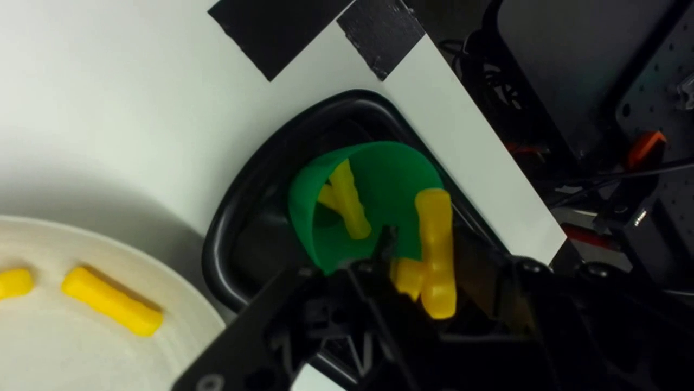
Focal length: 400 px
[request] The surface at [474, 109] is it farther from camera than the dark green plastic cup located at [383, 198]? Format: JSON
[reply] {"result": true}
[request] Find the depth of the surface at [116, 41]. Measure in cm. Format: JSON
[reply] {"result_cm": 20.7}
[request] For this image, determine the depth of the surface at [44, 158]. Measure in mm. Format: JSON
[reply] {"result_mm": 201}
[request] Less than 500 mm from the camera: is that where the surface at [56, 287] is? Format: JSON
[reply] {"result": true}
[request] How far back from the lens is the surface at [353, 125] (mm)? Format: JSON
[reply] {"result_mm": 265}
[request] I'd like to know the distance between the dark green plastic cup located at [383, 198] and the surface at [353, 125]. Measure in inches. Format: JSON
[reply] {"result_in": 2.1}
